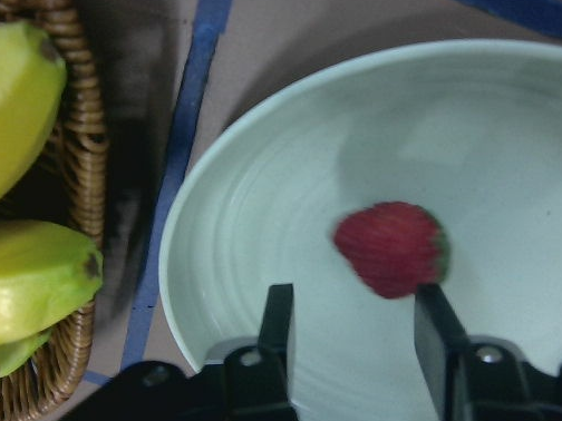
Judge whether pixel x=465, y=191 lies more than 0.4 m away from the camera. No
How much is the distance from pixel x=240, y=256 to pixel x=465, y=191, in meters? Measured point to point, pixel x=240, y=256 and pixel x=465, y=191 are 0.083 m apart.
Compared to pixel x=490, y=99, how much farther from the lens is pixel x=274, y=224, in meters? Relative to the camera, pixel x=274, y=224 is deeper than pixel x=490, y=99 by 0.045 m.
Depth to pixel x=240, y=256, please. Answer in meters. From where the picture was taken, pixel x=240, y=256 is about 0.193 m away.
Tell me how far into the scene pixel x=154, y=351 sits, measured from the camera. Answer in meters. In this image, the depth of pixel x=154, y=351 is roughly 0.257 m.
